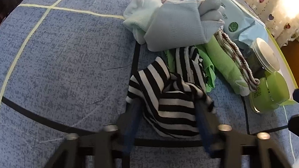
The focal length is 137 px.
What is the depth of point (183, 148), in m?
0.117
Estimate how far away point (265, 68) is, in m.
0.174
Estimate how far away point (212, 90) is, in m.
0.171
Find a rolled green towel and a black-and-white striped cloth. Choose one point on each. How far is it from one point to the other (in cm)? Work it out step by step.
Rolled green towel: pixel (224, 62), depth ≈ 16.6 cm
Black-and-white striped cloth: pixel (171, 95), depth ≈ 10.7 cm
Difference across the image ≈ 7.8 cm
Depth difference = 16.6 - 10.7 = 5.9 cm
Straight-line distance = sqrt(difference across the image^2 + depth difference^2) = sqrt(7.8^2 + 5.9^2) = 9.8 cm
